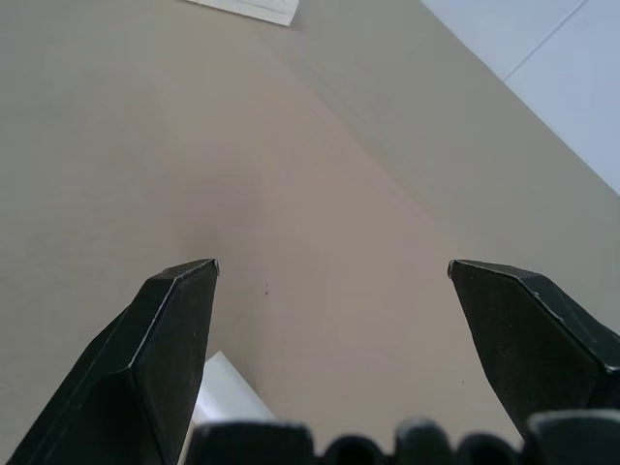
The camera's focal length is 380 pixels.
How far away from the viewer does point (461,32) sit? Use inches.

24.7in.

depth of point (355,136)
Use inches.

15.4in.

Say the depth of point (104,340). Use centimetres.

6.3cm.

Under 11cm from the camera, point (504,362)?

Yes.

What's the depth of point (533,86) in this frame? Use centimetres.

60.8cm.

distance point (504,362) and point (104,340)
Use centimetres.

7.8cm.

